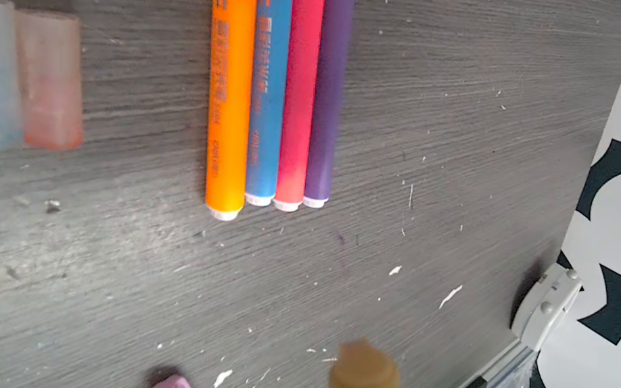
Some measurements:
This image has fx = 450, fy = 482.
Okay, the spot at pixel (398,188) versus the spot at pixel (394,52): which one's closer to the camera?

The spot at pixel (394,52).

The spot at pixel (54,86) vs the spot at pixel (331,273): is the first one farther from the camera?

No.

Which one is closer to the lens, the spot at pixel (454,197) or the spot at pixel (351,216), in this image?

The spot at pixel (351,216).

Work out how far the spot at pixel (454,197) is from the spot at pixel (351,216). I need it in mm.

116 mm.

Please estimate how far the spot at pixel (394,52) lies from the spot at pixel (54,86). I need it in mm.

161 mm.

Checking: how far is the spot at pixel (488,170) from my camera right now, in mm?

364 mm.

